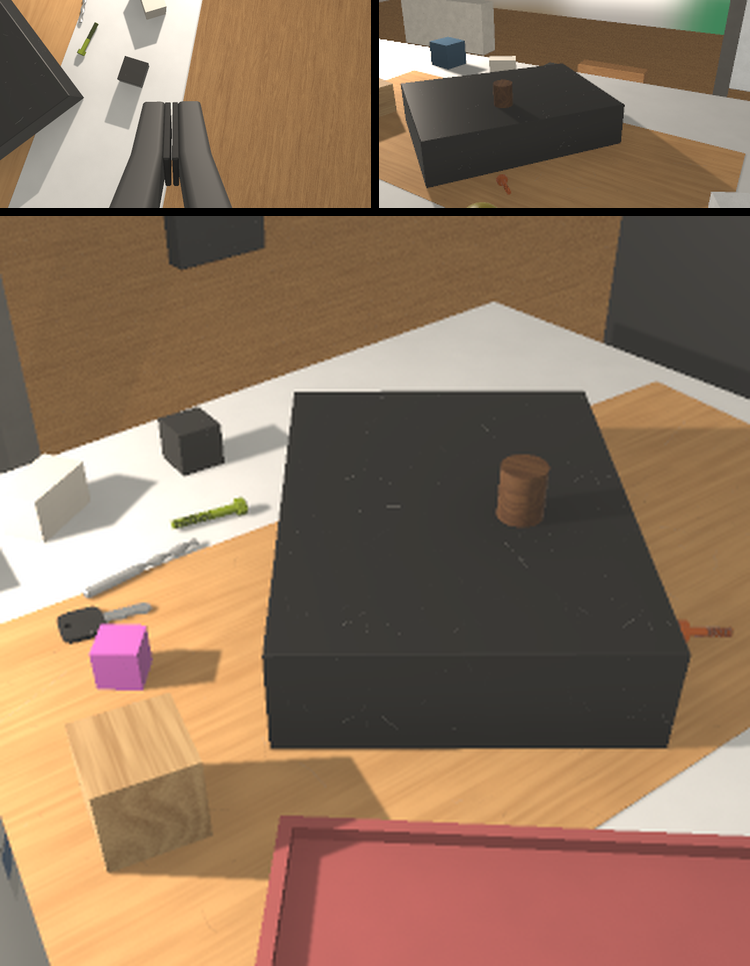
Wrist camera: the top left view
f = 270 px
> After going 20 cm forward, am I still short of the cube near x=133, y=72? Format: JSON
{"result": false}
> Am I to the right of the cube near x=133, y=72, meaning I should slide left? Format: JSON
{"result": true}
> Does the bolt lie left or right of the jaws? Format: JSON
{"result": "left"}
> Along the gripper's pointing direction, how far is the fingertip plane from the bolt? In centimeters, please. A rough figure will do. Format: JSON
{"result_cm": 21}
